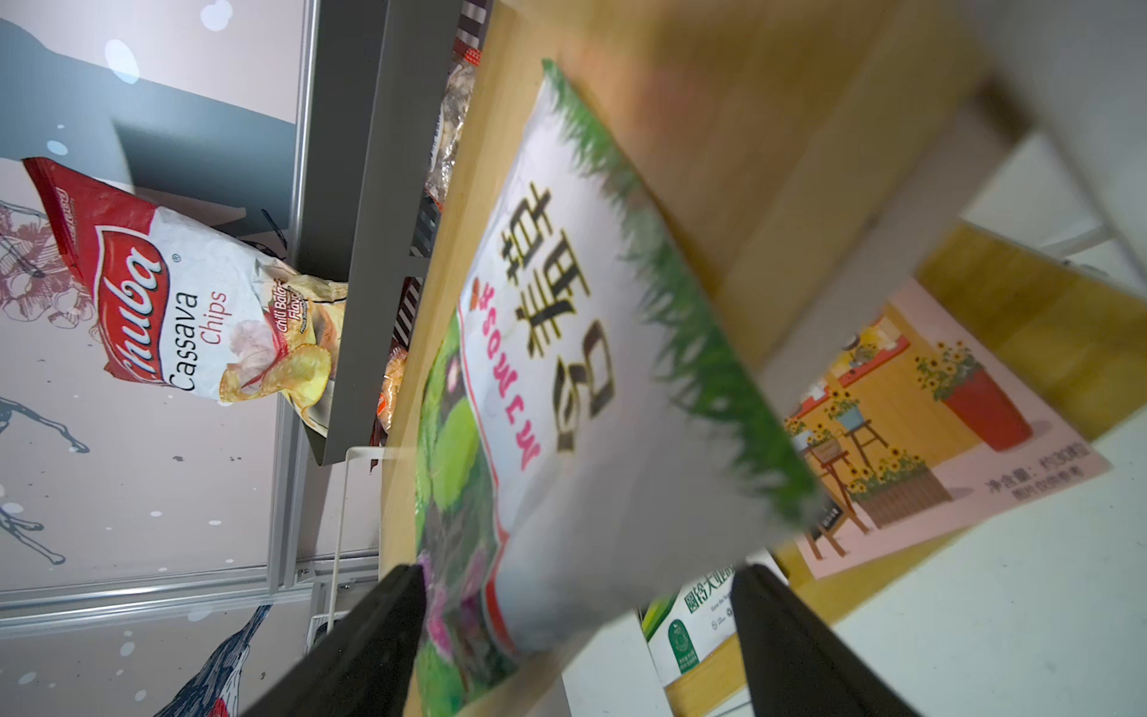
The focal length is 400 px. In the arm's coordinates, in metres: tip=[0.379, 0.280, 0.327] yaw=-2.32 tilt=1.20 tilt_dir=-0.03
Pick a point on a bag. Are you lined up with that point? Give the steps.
Bag: pixel (217, 324)
Where the gripper would land if lowered vertically: (1020, 531)
Error right in the picture ~ -0.303 m
Error up in the picture ~ 0.133 m
Picture right, in the arm's axes = (cos(yaw), sin(yaw)) = (cos(-2.32), sin(-2.32)) = (-0.681, -0.732)
Picture up, in the arm's axes = (-sin(yaw), cos(yaw)) = (0.732, -0.681)
Move = error right * picture right + error up * picture up = -0.303 * (-0.681, -0.732) + 0.133 * (0.732, -0.681) = (0.304, 0.131) m
New position = tip + move = (0.379, 0.280) + (0.304, 0.131) = (0.683, 0.411) m
Distance to move = sqrt(0.304**2 + 0.131**2) = 0.331 m
Lined up (within 0.02 m)? 0.331 >= 0.02, so no
